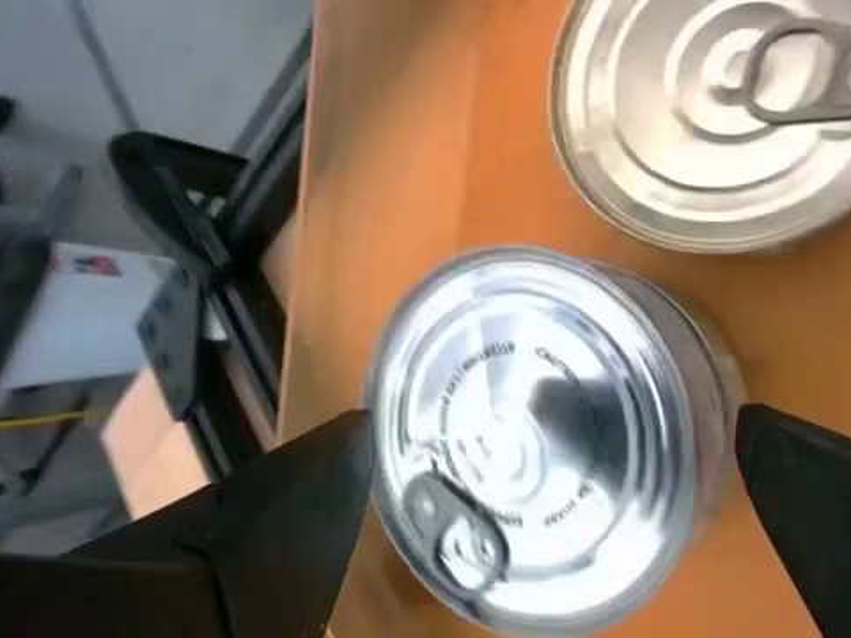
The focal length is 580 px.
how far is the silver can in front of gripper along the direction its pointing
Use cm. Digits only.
0.5

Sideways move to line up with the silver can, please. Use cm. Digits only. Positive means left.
0.2

